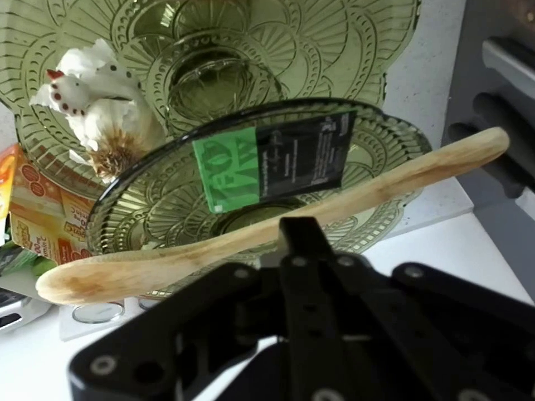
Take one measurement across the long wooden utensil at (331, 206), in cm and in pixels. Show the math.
Real size ≈ 29.1 cm
Endpoints: (44, 298), (504, 151)
Apparent size = √((504 - 44)² + (298 - 151)²) = 483 px
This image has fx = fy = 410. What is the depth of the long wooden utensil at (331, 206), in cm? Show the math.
Distance from the camera = focal length · real size / apparent size = 410 · 29.1 / 483 = 24.7 cm
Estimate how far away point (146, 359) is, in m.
0.09
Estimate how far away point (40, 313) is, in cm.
67.9
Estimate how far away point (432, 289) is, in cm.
11.3
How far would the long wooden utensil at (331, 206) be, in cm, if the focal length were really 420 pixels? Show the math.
Distance from the camera = focal length · real size / apparent size = 420 · 29.1 / 483 = 25.3 cm
